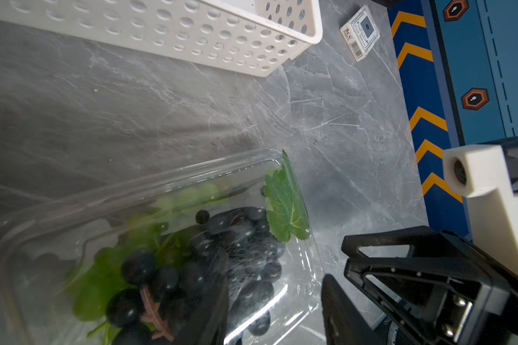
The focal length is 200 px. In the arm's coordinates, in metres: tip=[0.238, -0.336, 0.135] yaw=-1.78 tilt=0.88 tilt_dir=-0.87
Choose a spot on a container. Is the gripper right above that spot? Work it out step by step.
Container: at (51, 240)
Spot straight below the gripper: (201, 250)
Gap right in the image: about -0.096 m
Gap up in the image: about 0.016 m
Image right, in the arm's axes = (cos(yaw), sin(yaw)) = (cos(-1.78), sin(-1.78)) = (-0.208, -0.978)
Image up, in the arm's axes = (-sin(yaw), cos(yaw)) = (0.978, -0.208)
Move = gap right * image right + gap up * image up = -0.096 * (-0.208, -0.978) + 0.016 * (0.978, -0.208) = (0.036, 0.091) m
Target = tip + move = (0.238, -0.336) + (0.036, 0.091) = (0.274, -0.245) m
Length of the move = sqrt(0.036^2 + 0.091^2) = 0.098 m
Lined up (within 0.02 m)? 0.098 >= 0.02, so no
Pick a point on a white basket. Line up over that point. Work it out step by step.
White basket: at (215, 28)
Spot straight below the gripper: (201, 250)
Gap right in the image: about -0.017 m, ignoring height (the point only appears right of the landing spot because of the viewpoint)
Gap up in the image: about 0.162 m
Image right, in the arm's axes = (cos(yaw), sin(yaw)) = (cos(-1.78), sin(-1.78)) = (-0.208, -0.978)
Image up, in the arm's axes = (-sin(yaw), cos(yaw)) = (0.978, -0.208)
Move = gap right * image right + gap up * image up = -0.017 * (-0.208, -0.978) + 0.162 * (0.978, -0.208) = (0.162, -0.017) m
Target = tip + move = (0.238, -0.336) + (0.162, -0.017) = (0.400, -0.353) m
Length of the move = sqrt(0.162^2 + (-0.017)^2) = 0.163 m
Already lined up (within 0.02 m)? 0.163 >= 0.02, so no
